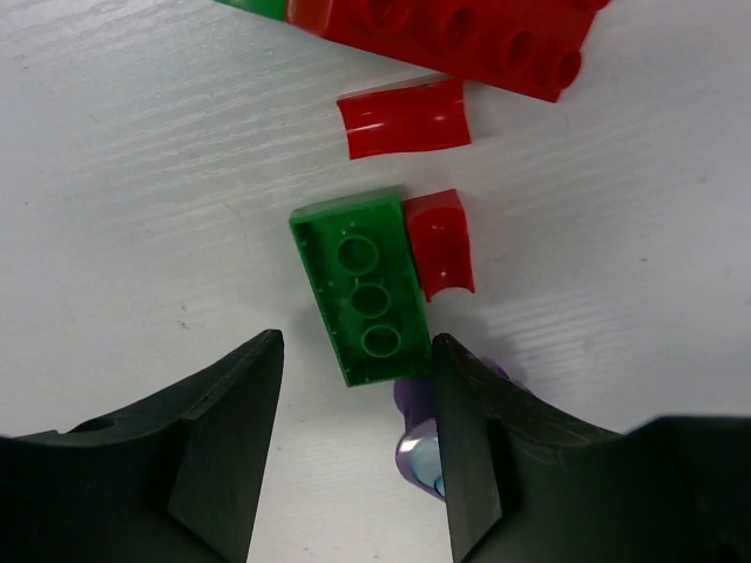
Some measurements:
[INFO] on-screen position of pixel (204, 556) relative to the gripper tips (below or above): Below.
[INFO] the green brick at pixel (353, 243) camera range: 13.2 cm.
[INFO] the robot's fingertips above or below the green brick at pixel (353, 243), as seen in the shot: Below.
